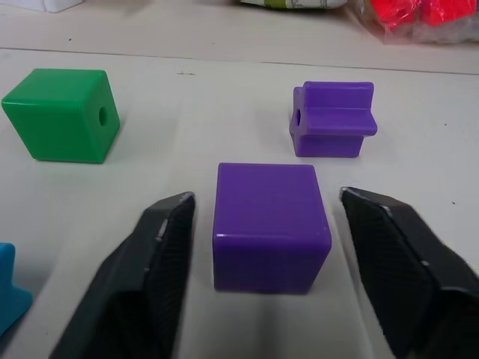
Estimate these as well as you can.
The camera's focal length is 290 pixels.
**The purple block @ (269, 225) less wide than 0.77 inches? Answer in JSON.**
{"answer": false}

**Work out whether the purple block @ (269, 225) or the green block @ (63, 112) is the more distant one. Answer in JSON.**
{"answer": "green block"}

